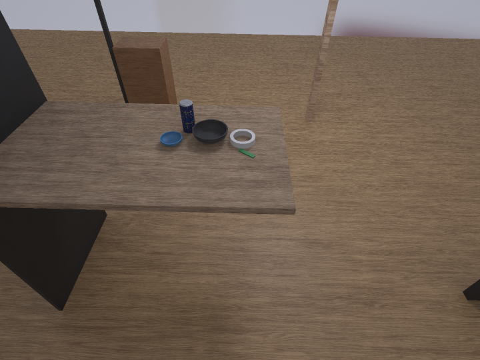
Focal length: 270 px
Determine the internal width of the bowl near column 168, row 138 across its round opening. ~8cm
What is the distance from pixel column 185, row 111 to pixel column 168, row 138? ~13cm
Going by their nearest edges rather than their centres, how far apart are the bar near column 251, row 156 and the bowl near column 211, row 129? ~8cm
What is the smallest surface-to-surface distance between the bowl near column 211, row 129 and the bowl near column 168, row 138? ~4cm
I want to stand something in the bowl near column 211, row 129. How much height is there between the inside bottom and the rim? ~4cm
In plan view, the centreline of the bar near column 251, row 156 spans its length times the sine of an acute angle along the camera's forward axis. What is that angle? ~37°
